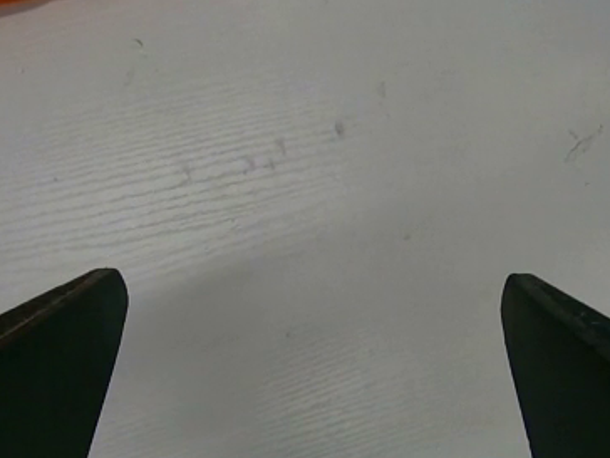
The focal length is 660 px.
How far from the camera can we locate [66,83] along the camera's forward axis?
30.2 centimetres

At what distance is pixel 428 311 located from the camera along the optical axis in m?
0.323

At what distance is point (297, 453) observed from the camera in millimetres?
312

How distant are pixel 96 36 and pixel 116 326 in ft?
0.637

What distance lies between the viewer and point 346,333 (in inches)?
12.49

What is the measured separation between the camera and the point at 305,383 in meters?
0.314

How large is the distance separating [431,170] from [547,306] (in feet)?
0.691

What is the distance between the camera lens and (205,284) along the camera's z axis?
0.308m

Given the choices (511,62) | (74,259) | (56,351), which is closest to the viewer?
(56,351)

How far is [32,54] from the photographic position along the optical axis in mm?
300

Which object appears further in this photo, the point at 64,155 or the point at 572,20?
the point at 572,20

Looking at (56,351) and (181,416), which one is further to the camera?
(181,416)

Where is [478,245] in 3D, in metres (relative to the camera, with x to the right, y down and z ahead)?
(0.088, 0.008, 0.328)

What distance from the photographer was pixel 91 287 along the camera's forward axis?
5.32 inches

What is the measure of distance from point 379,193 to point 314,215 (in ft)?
0.112

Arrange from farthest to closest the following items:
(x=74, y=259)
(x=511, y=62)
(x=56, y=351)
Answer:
(x=511, y=62)
(x=74, y=259)
(x=56, y=351)

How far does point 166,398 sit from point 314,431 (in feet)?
0.232

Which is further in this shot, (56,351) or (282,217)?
(282,217)

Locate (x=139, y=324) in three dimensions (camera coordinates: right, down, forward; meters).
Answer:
(-0.075, 0.044, 0.304)

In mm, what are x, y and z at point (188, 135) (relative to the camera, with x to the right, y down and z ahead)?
(-54, -44, 309)

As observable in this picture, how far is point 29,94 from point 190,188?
0.083m

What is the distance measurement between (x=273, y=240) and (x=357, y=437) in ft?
0.337

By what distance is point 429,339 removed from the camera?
323mm
